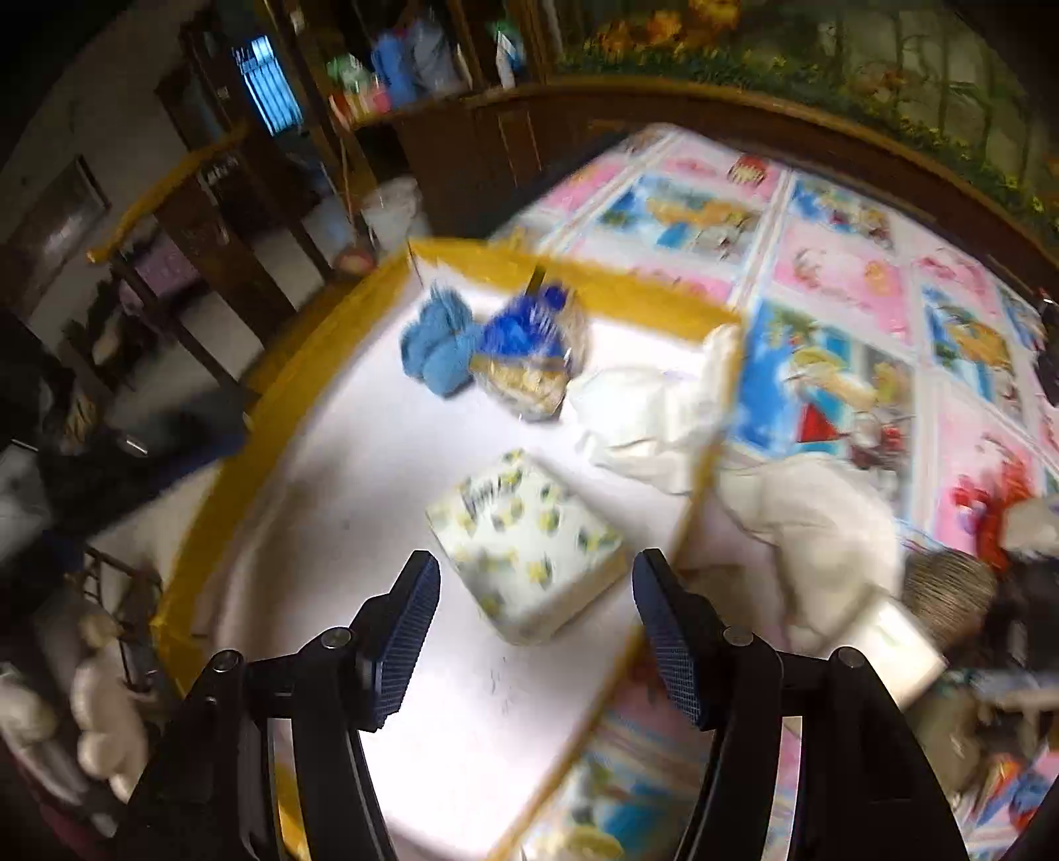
<question>What's the grasp width for the lemon-print tissue pack in metres?</question>
<answer>Approximately 0.051 metres</answer>
<question>When you look at this picture and think about how far things are from the camera, which would you say is nearer, the lemon-print tissue pack or the light blue cloth located at column 439, row 345?</question>
<answer>The lemon-print tissue pack</answer>
